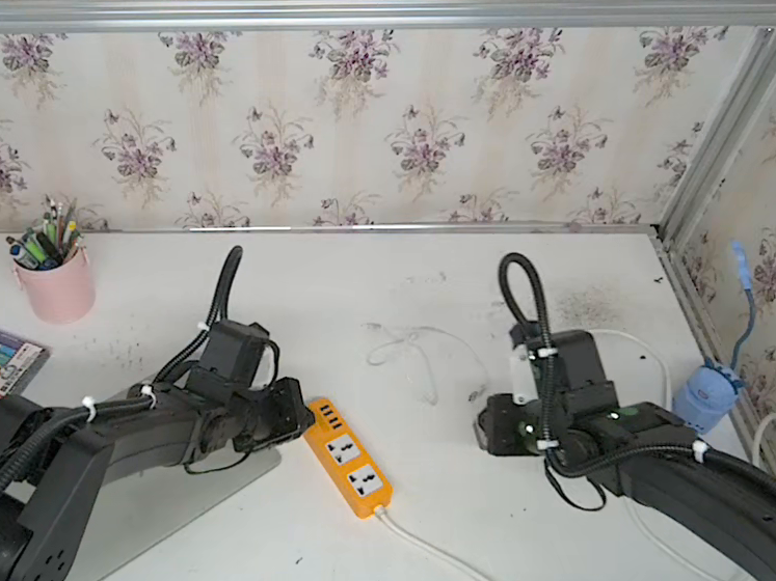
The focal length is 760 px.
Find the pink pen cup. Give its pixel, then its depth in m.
(64, 294), 1.043 m
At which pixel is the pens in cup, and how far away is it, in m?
(57, 239), 1.049 m
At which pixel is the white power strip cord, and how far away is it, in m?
(390, 549), 0.897 m
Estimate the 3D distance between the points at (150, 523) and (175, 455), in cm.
25.5
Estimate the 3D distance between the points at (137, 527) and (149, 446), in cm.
30.4
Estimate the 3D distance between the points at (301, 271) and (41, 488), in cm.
73.4
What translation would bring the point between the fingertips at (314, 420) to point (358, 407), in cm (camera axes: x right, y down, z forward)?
5.9, -1.2, 3.8
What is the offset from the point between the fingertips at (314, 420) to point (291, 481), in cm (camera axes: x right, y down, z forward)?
-2.9, 7.4, -1.3
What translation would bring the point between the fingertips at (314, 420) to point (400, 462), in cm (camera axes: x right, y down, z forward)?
10.8, 5.1, -0.4
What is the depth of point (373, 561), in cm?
88.3
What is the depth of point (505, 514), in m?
0.915
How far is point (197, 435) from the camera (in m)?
0.705
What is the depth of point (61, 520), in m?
0.502
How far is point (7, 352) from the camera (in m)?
1.049
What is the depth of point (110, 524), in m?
0.901
